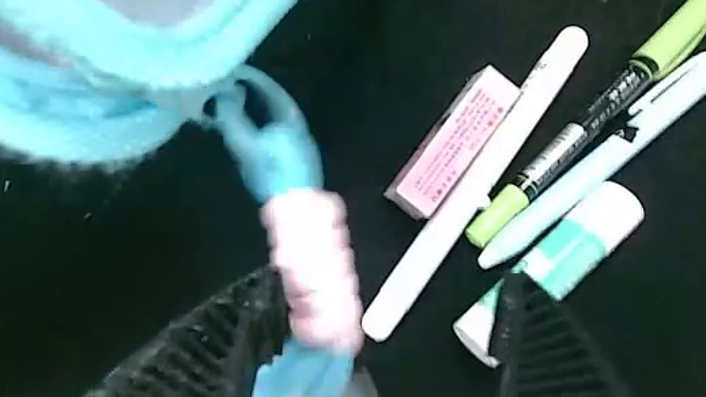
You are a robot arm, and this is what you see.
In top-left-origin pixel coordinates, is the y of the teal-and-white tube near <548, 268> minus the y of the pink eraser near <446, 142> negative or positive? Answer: Positive.
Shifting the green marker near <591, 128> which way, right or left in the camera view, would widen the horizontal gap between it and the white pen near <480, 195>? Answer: Right.
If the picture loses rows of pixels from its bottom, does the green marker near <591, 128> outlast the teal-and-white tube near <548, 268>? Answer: Yes.
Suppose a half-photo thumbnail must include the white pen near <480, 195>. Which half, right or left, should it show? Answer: Right.
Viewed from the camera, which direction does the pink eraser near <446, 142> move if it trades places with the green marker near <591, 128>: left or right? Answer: Right.
